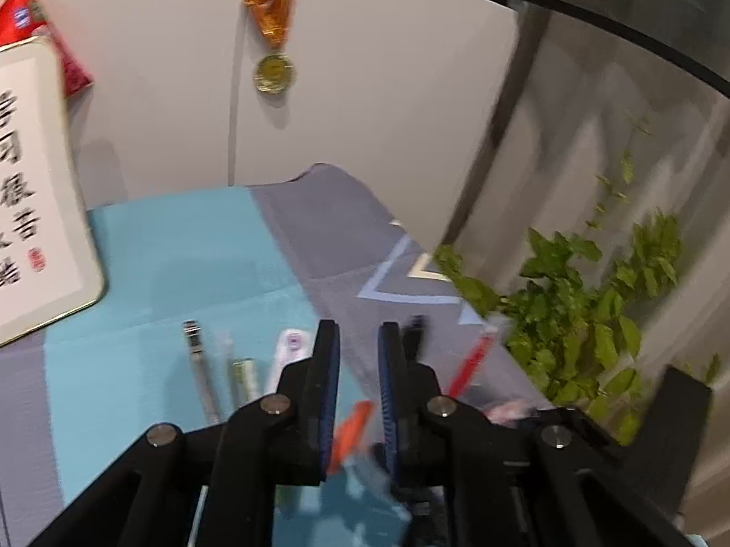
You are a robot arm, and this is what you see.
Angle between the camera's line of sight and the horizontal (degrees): 43
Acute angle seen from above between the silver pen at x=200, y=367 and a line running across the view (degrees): 62
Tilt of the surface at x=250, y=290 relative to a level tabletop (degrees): 0
